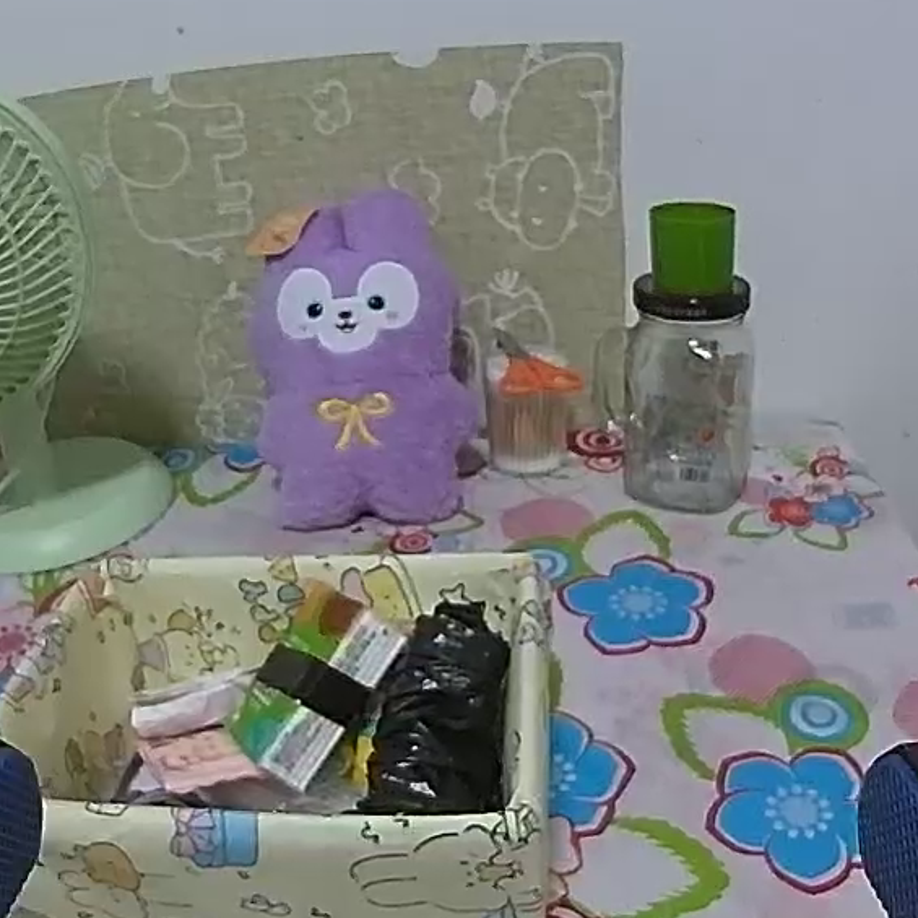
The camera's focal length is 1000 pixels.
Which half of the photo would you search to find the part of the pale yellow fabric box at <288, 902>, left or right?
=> left
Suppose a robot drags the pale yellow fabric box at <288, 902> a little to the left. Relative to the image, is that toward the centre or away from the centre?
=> away from the centre
